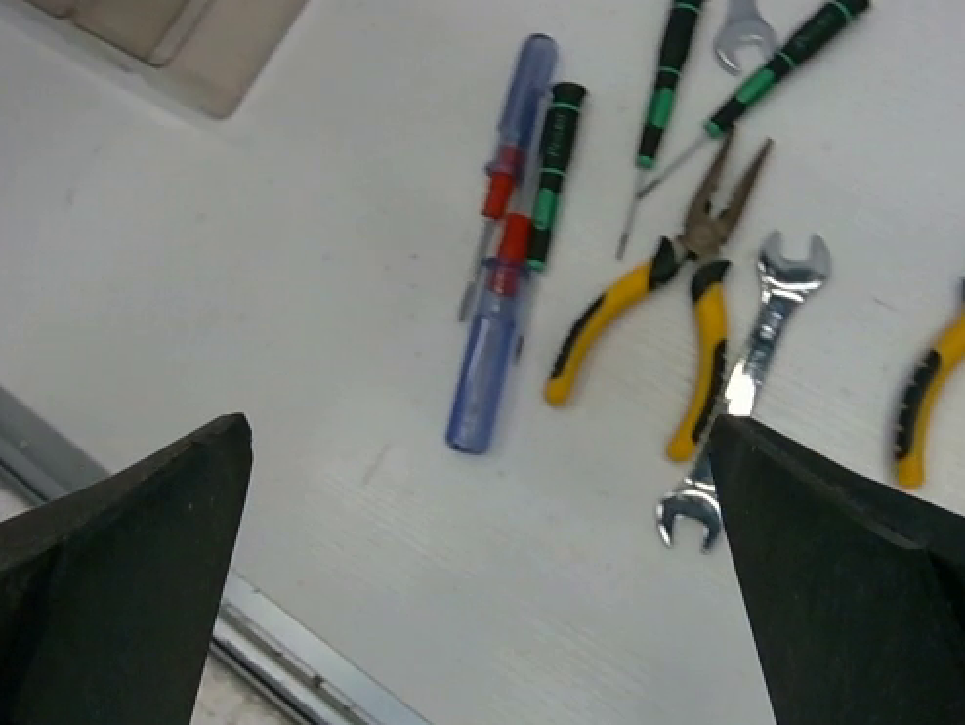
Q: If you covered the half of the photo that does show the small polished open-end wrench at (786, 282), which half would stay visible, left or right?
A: left
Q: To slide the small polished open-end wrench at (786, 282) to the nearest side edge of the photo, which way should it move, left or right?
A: right
